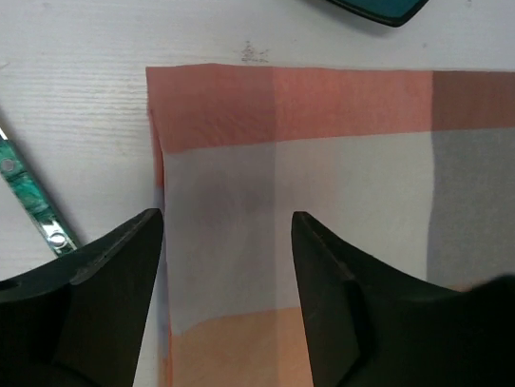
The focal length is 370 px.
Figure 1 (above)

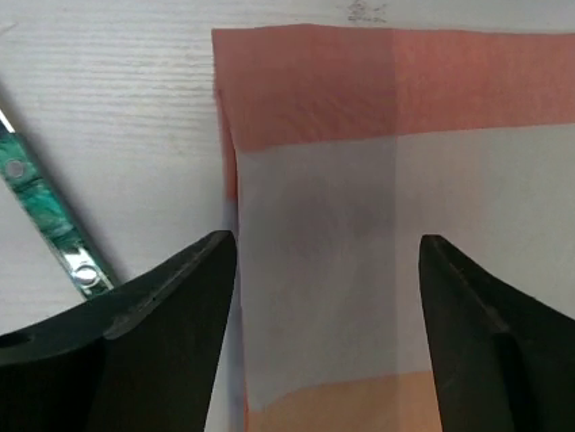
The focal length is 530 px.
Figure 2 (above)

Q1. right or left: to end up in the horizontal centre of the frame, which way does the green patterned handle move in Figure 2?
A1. right

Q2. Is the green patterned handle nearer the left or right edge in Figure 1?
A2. left

